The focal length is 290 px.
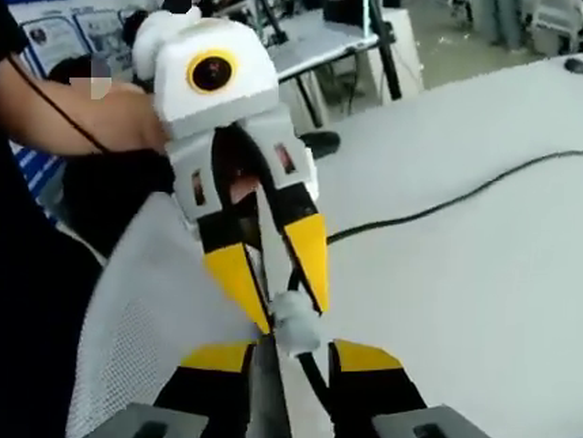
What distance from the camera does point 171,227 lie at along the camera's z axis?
0.308 m

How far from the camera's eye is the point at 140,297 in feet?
0.823

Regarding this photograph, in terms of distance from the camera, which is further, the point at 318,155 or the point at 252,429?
the point at 318,155

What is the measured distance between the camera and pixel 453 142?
1.332 ft

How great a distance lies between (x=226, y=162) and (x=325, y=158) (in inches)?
12.92

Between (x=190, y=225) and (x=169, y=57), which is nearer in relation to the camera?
(x=169, y=57)

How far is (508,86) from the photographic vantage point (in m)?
0.462

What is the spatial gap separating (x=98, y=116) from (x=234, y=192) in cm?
19.6

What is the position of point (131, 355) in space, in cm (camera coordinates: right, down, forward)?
(-14.4, 12.7, 21.1)

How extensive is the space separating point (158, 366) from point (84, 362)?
0.072 metres

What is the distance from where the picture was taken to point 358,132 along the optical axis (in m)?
0.520

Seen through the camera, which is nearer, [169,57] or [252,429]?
[169,57]

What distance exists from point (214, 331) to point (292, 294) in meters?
0.197

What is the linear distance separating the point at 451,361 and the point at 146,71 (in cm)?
32.4

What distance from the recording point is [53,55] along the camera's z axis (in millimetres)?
1207

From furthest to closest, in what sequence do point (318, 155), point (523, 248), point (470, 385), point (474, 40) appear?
point (474, 40) > point (318, 155) > point (523, 248) > point (470, 385)

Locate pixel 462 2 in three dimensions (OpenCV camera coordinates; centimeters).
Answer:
(236.9, -286.3, 251.8)

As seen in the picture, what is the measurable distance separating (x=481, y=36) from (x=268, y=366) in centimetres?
381.8

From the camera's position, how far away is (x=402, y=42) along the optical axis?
1571 millimetres

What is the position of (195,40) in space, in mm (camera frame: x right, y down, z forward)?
(-49, -92, 121)

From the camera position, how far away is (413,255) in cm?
30.3

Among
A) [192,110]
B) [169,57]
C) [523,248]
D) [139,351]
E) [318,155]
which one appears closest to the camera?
[169,57]

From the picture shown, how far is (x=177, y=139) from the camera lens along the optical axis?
16.7 centimetres
